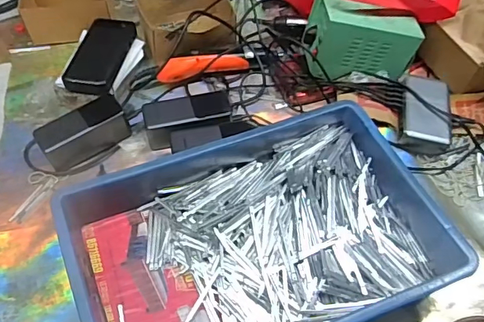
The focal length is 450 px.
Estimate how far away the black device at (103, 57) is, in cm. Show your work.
Endpoints: (117, 20), (80, 94)
Real span ≈ 13.4 cm
Apparent span = √((117 - 80)² + (94 - 20)²) = 83 px
Depth = focal length · real span / apparent span = 450 · 13.4 / 83 = 72.7 cm
